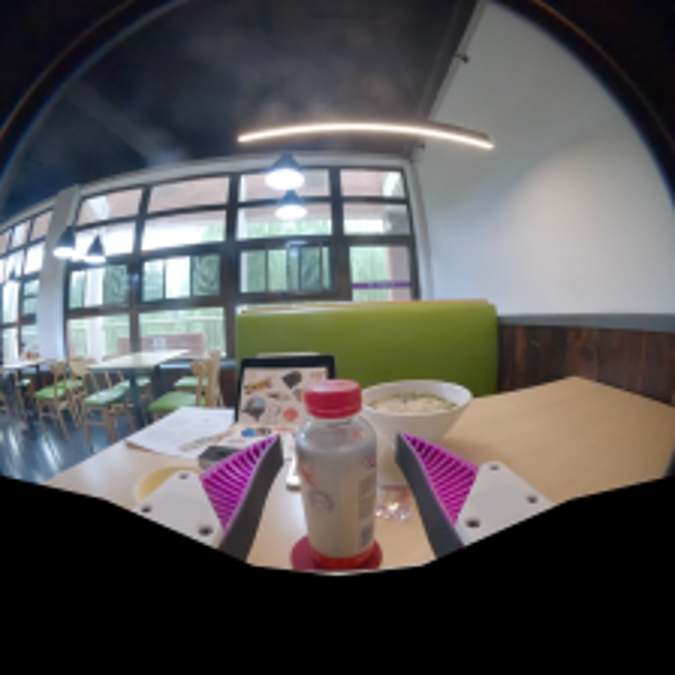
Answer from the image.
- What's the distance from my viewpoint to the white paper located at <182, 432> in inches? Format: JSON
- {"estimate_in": 22}
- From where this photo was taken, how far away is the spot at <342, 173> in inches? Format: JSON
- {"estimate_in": 112}
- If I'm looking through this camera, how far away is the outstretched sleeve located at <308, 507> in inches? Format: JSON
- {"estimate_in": null}
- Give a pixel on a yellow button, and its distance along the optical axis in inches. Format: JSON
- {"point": null, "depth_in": null}
